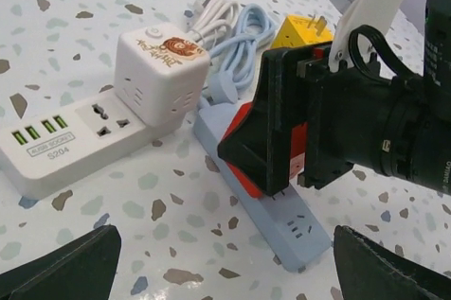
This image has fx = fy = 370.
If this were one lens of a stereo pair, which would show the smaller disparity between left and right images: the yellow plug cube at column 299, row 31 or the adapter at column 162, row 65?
the yellow plug cube
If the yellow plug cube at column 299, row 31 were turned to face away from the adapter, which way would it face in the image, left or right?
right
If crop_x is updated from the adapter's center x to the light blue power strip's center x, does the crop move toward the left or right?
right
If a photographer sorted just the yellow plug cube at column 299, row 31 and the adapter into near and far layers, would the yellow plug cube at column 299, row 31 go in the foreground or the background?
the background
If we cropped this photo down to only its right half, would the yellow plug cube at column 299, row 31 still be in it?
yes
